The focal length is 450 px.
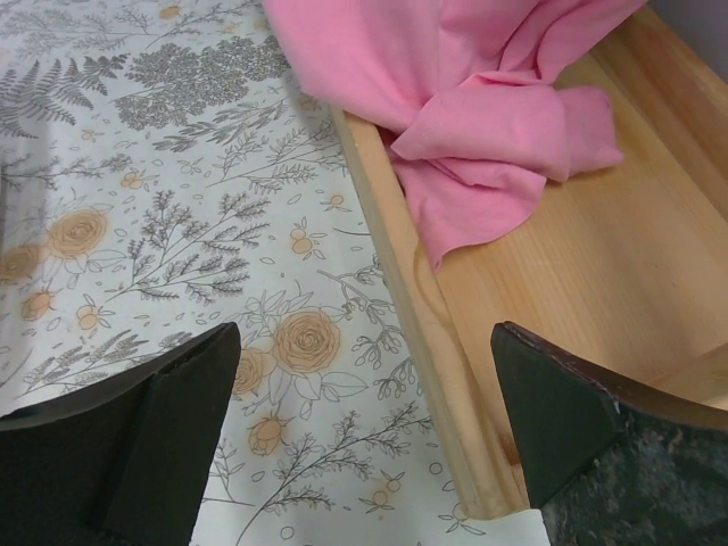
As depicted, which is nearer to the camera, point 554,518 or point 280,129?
point 554,518

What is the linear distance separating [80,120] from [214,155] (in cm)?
12.5

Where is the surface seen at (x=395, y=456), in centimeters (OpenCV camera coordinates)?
(1.4, 9.2, 23.0)

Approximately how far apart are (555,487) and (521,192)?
212 mm

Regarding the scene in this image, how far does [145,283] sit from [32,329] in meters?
0.071

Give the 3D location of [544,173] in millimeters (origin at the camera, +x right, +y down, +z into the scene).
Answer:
(112, -67, 282)

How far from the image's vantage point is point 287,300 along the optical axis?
0.275m

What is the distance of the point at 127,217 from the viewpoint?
30.8 cm

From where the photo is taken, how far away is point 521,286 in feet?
0.881

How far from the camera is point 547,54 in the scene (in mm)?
314

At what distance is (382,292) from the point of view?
0.903 ft

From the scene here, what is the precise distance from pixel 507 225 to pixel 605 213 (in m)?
0.068

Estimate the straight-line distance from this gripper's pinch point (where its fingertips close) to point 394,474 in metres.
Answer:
0.113

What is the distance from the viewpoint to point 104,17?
42.2 cm

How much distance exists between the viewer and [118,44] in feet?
1.317

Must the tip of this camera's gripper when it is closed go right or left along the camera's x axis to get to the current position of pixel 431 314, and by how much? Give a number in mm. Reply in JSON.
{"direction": "right", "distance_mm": 31}

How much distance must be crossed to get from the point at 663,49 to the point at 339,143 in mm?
232

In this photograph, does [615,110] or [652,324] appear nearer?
[652,324]

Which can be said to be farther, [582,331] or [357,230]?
[357,230]

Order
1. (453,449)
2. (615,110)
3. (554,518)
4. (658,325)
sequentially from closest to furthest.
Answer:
1. (554,518)
2. (453,449)
3. (658,325)
4. (615,110)

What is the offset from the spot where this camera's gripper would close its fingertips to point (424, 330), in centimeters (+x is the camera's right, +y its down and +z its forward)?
(2.7, 0.6, 5.9)

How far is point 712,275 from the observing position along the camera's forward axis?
0.266 metres

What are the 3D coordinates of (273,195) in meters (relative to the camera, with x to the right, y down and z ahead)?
(-0.066, -0.059, 0.313)

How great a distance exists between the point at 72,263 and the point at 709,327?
0.396m

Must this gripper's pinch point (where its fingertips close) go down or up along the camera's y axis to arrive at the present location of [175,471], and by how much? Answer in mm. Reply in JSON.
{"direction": "down", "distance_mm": 26}

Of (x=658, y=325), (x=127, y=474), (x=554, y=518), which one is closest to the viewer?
(x=127, y=474)

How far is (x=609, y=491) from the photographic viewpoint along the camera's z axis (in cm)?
7.9
